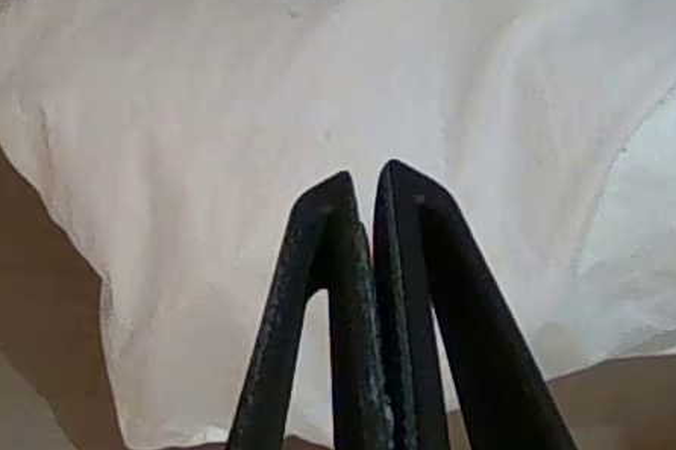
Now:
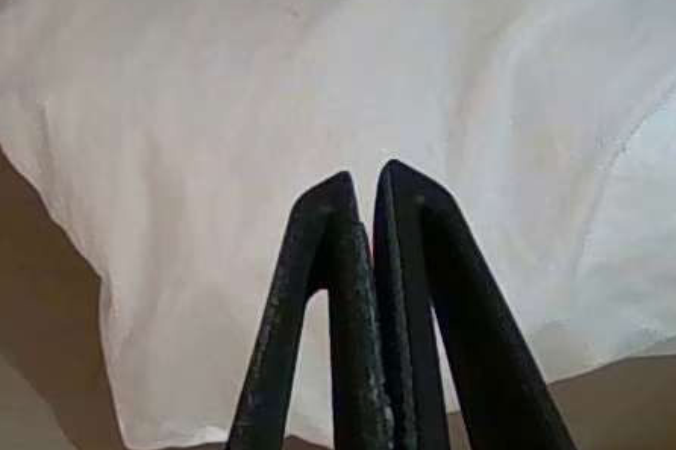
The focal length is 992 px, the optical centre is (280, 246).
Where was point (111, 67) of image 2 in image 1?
[111, 67]
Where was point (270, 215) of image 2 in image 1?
[270, 215]
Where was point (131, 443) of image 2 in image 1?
[131, 443]
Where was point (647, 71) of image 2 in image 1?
[647, 71]
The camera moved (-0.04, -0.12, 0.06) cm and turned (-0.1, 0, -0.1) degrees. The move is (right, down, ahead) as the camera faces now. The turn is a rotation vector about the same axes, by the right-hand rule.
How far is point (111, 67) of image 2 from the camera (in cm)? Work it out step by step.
In image 1: (111, 67)
Lens distortion: small
Corrected for the turn = (111, 67) rotated by (0.1, 0, 0.1) degrees = (111, 65)
Shift in y = 65 - 67 = -2 px, too small to triangulate
Depth by eye ~ 67.4 cm
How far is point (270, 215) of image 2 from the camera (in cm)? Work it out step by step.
In image 1: (270, 215)
Lens distortion: small
Corrected for the turn = (270, 215) rotated by (0.1, 0, 0.1) degrees = (270, 213)
Shift in y = 213 - 215 = -2 px, too small to triangulate
Depth by eye ~ 64.5 cm
